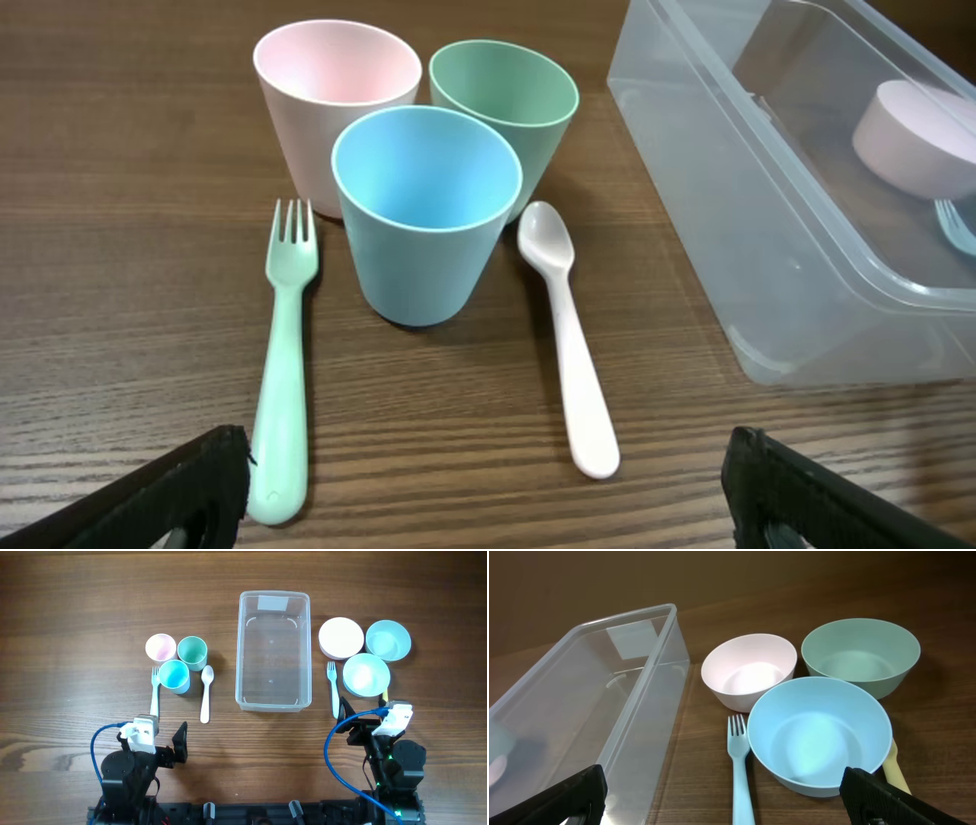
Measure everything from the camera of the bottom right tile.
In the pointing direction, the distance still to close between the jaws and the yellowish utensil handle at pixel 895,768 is 97 millimeters.
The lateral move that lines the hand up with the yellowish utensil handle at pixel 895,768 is 145 millimeters right.
